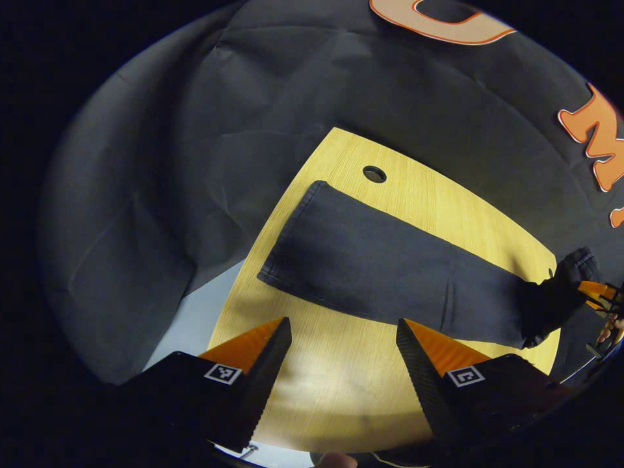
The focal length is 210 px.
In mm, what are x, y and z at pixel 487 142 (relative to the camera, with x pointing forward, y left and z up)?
(297, -378, 245)

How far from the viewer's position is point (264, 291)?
22.6 centimetres

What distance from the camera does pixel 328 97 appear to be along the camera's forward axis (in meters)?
0.39

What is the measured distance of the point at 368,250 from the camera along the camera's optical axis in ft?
0.93

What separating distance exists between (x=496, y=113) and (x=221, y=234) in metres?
0.89

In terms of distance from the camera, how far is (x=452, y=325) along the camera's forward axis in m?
0.24

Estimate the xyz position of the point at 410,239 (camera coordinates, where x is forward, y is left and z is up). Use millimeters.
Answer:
(309, -159, -10)

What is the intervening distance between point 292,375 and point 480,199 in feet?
2.05

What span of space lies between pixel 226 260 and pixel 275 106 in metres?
0.70

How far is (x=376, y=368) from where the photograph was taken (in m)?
0.20

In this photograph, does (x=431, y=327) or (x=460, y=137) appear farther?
(x=460, y=137)

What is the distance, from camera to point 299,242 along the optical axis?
0.27 metres

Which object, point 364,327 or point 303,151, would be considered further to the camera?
point 303,151

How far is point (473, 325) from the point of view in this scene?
24.2cm

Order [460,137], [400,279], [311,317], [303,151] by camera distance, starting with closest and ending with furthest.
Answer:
[311,317], [400,279], [460,137], [303,151]

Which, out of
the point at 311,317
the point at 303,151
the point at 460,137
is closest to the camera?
the point at 311,317

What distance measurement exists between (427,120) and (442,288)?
1.296 feet

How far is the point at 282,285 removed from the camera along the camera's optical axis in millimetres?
232

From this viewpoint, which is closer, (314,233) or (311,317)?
(311,317)

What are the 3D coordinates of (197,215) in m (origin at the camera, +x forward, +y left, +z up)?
(0.601, 0.373, 0.068)

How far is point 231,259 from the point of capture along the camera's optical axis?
861 millimetres

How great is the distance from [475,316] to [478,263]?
12.6 cm

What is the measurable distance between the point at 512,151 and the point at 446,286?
0.40 m
